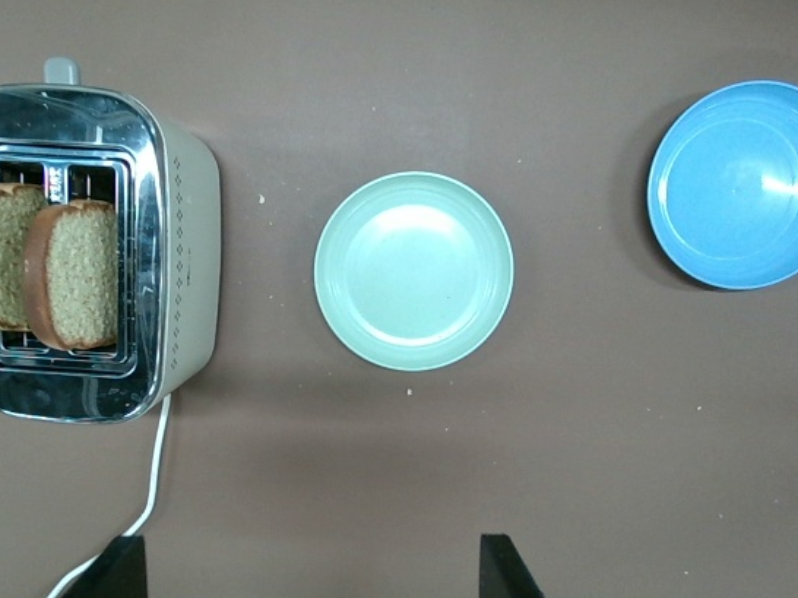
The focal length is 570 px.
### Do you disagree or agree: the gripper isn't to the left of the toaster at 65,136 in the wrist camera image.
agree

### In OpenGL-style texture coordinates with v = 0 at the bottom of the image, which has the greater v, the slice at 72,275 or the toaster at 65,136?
the toaster

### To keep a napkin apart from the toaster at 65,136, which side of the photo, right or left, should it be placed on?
right

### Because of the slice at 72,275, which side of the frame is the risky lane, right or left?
left

